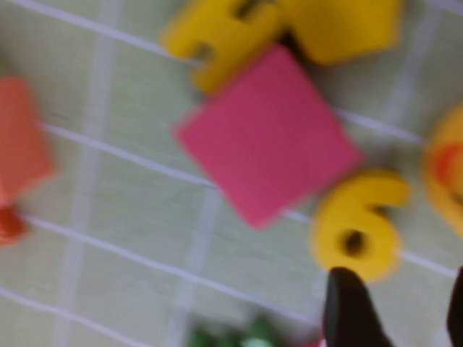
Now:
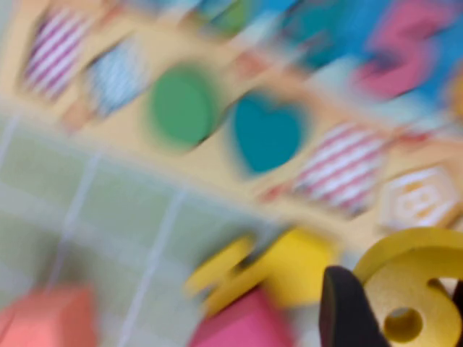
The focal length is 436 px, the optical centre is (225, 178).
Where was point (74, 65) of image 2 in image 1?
out of view
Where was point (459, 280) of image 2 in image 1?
on the gripper
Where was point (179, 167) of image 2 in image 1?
out of view
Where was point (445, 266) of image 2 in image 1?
moved
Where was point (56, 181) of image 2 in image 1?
out of view
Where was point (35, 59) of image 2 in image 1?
out of view
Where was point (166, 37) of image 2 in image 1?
out of view
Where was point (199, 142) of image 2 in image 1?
out of view
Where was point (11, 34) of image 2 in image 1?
out of view
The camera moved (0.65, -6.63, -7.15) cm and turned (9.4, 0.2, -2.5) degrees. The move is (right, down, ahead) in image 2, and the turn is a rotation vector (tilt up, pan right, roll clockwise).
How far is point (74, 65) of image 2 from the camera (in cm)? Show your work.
Same point in image 1: out of view, so can't triangulate
Depth by eye ≈ 23.7 cm
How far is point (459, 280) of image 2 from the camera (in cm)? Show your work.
Same point in image 1: it moves with the camera, so can't triangulate
Depth by eye ≈ 11.2 cm
